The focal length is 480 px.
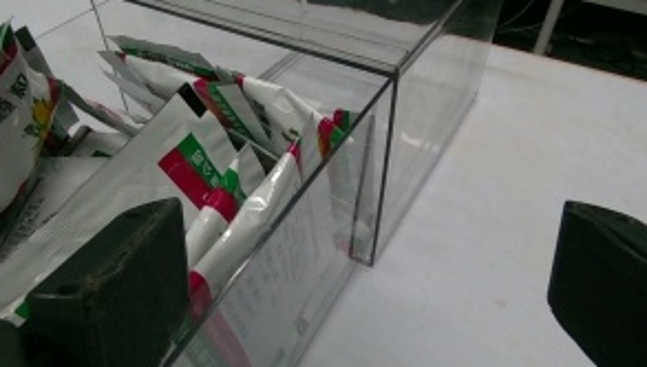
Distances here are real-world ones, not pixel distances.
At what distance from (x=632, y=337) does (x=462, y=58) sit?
214 mm

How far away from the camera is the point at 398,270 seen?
9.55 inches

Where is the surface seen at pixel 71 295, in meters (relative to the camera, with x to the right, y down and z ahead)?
(-0.032, 0.014, 0.061)

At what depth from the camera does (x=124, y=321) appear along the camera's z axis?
0.069 m

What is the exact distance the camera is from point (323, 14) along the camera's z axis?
1.197 feet

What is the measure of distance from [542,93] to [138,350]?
36.9 cm

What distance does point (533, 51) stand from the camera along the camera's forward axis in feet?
5.592

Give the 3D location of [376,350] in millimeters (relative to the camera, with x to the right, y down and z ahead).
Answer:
(24, 75, 211)

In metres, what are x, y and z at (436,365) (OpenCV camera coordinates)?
(0.049, 0.080, 0.205)

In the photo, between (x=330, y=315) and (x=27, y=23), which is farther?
(x=27, y=23)

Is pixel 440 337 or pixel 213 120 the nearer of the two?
pixel 213 120

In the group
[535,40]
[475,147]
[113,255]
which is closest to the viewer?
[113,255]

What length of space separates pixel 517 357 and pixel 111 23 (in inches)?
9.42

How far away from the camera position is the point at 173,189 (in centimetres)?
14.1

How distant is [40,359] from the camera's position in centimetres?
6.1

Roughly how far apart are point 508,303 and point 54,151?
21.6 centimetres

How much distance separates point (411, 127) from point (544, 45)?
1.679 meters

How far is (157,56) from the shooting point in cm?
21.9

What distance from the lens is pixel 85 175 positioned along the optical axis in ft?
0.570

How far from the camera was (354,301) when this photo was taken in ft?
0.752

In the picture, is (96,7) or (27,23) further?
(27,23)

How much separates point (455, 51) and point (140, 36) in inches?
5.95

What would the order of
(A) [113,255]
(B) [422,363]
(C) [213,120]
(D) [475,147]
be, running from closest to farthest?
(A) [113,255] → (C) [213,120] → (B) [422,363] → (D) [475,147]
